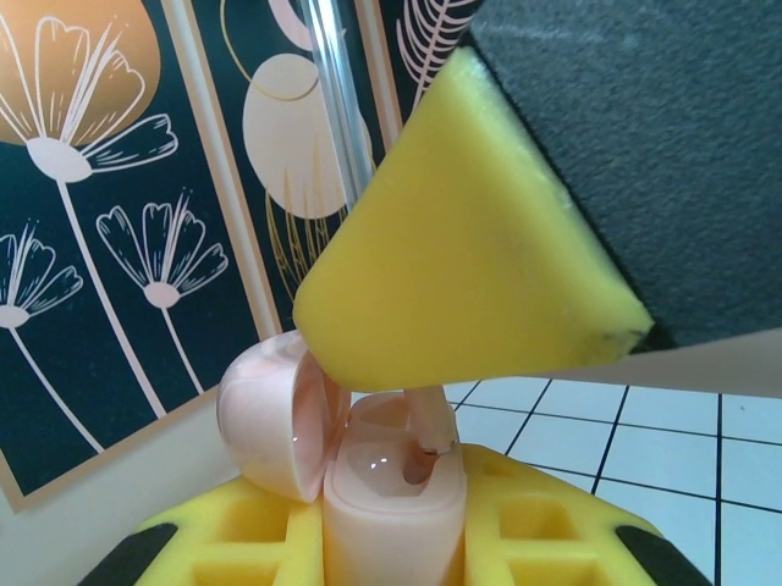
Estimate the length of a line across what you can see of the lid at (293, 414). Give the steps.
Physical size ≈ 2.0 cm
Edge pixels: (220, 386), (340, 433)
Size in pixels = √((340 − 220)² + (433 − 386)²) = 129 px
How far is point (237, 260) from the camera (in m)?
0.65
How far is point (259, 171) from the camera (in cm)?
68.5
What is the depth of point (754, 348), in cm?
60.0
